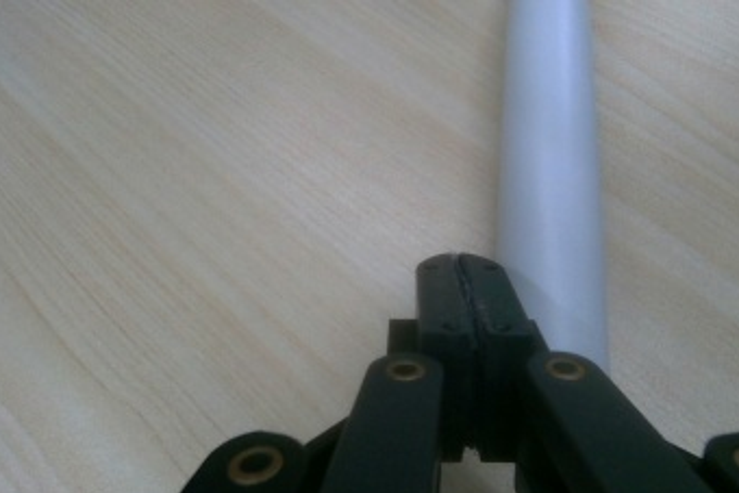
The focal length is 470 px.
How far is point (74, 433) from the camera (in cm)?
12.1
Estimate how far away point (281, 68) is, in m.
0.16
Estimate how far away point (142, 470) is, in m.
0.12
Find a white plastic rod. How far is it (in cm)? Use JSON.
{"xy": [548, 242], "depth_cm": 10.8}
